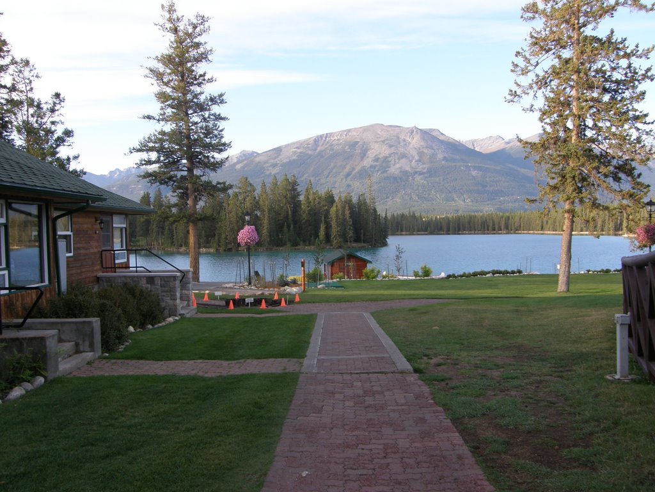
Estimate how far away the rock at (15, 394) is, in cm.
626.2
